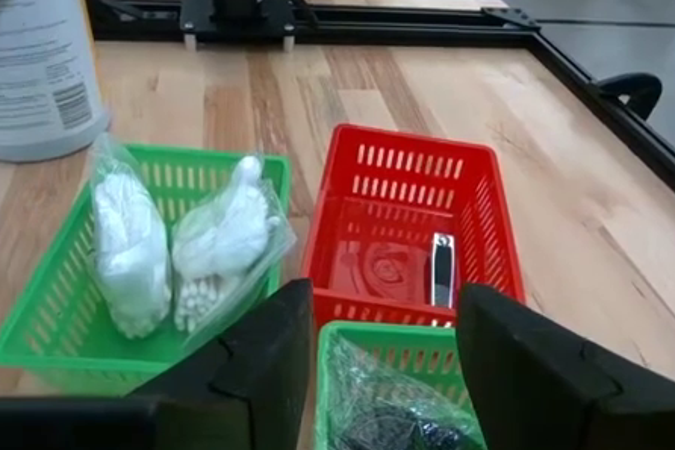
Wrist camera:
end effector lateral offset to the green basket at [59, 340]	left: 145 millimeters
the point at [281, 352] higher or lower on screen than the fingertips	lower
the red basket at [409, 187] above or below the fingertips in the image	above
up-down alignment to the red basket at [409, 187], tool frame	down: 55 millimeters
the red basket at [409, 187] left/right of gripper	right
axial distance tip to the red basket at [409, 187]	253 millimeters
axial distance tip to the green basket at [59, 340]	103 millimeters
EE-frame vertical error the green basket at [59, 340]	down: 85 millimeters
